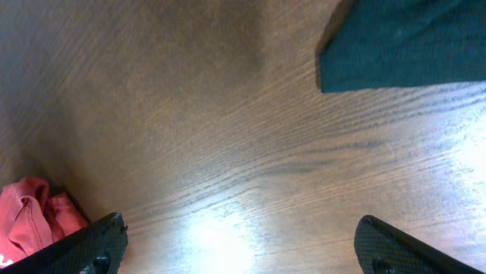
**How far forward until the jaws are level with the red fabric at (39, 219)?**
0.152 metres

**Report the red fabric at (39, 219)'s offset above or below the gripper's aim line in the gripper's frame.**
Down by 0.142 metres

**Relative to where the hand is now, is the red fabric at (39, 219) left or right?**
Left

